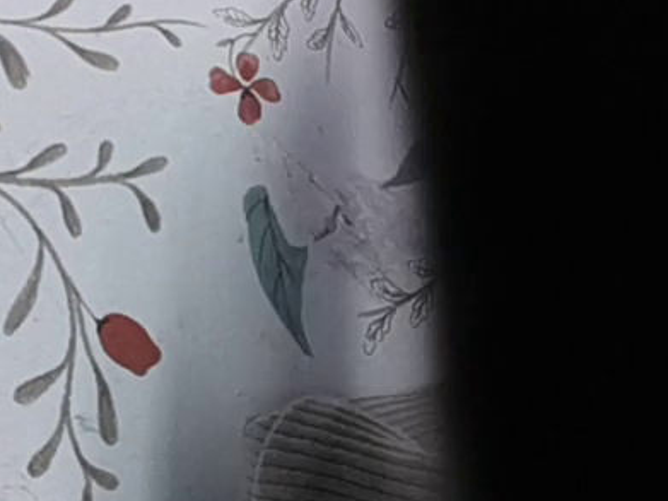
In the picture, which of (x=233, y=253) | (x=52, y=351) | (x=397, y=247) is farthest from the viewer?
(x=397, y=247)

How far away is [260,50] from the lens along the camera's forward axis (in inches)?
4.49

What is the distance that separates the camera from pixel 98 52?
0.094m

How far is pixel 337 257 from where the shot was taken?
4.47 inches

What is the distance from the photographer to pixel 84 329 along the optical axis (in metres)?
0.083

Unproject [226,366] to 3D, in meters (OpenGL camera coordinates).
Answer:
(-0.018, -0.019, -0.095)

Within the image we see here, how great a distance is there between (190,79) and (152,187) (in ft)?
0.076

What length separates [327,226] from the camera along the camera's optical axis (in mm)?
114

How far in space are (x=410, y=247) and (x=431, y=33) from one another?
58 mm

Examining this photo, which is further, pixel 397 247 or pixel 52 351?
pixel 397 247

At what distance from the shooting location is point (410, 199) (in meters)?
0.128

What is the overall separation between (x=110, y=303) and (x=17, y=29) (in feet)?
0.167

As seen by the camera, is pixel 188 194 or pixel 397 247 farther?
pixel 397 247

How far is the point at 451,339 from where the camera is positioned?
126 mm

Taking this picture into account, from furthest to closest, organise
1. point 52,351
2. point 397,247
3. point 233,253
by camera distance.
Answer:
point 397,247, point 233,253, point 52,351

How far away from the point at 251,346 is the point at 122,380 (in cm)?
2.4

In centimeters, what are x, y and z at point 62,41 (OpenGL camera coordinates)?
(-4.7, 3.7, -9.0)

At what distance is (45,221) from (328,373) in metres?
0.057

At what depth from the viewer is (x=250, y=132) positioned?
0.109m

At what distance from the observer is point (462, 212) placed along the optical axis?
136 millimetres

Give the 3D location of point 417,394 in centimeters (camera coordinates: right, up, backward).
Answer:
(1.7, -2.9, -11.6)

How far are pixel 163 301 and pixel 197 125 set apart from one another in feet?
0.108
